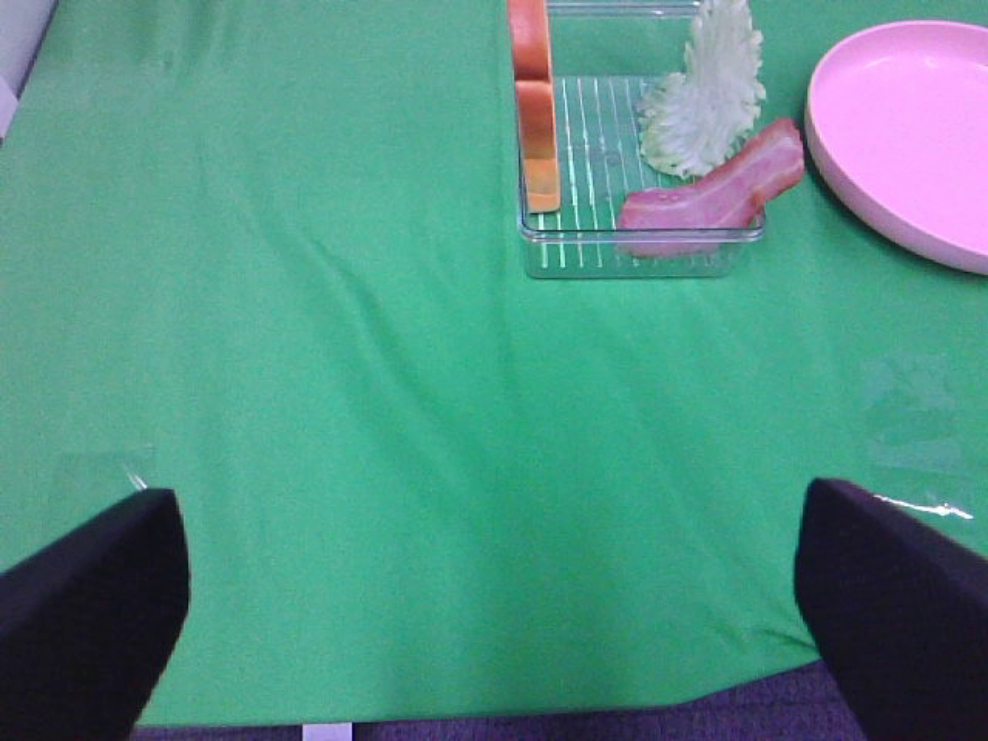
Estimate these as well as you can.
Q: Tool tip moves 99 mm along its heading. Still short of the bright green cloth seen at 479,487 afterwards?
A: yes
Q: Tool tip moves 200 mm along its heading. Still short of the bacon strip seen at 726,199 afterwards?
A: yes
Q: sideways offset the bacon strip seen at 726,199 vs gripper
[millimeters]
A: right: 141 mm
